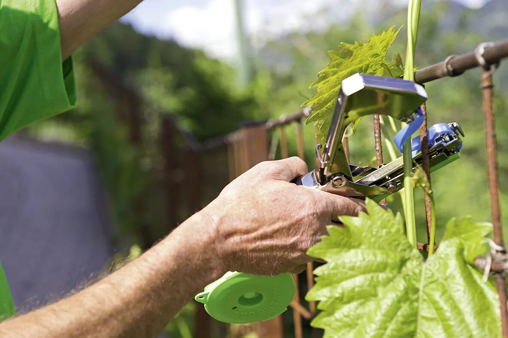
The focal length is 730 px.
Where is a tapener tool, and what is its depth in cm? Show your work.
Pixel: (339, 181)
Edges: (223, 321), (422, 87)
Span in the image = sqrt((422 - 223)**2 + (321 - 87)**2) = 307 px
Physical span ~ 20.4 cm
Depth = focal length * physical span / span in the image = 730 * 20.4 / 307 = 48.5 cm
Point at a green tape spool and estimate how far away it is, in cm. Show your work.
Pixel: (247, 296)
Edges: (197, 301), (295, 291)
Span in the image = sqrt((295 - 197)**2 + (301 - 291)**2) = 99 px
Physical span ~ 7.2 cm
Depth = focal length * physical span / span in the image = 730 * 7.2 / 99 = 53.1 cm
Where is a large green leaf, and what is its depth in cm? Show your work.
Pixel: (402, 281)
Edges: (315, 270), (495, 293)
Span in the image = sqrt((495 - 315)**2 + (293 - 270)**2) = 181 px
Physical span ~ 10.4 cm
Depth = focal length * physical span / span in the image = 730 * 10.4 / 181 = 41.9 cm
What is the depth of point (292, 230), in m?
0.491
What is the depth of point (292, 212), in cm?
48.7
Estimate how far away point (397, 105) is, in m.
0.432
